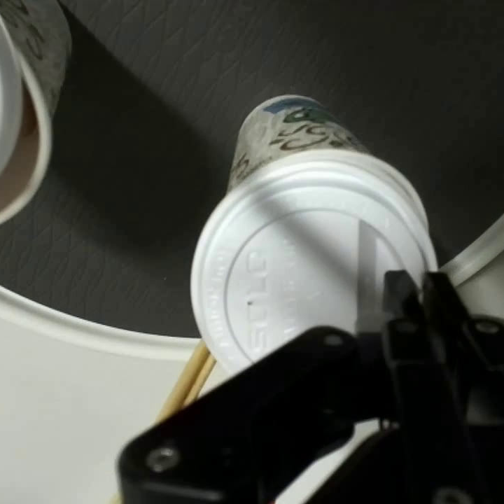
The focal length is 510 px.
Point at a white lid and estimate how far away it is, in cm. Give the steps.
Location: (316, 226)
Edges: (191, 285), (420, 215)
Size in pixels = sqrt((420 - 191)**2 + (285 - 215)**2) = 239 px
Real size ~ 8.1 cm
Distance from the camera = focal length * real size / size in pixels = 510 * 8.1 / 239 = 17.3 cm
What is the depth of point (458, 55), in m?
0.283
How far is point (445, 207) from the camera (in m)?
0.336
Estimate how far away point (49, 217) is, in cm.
29.3
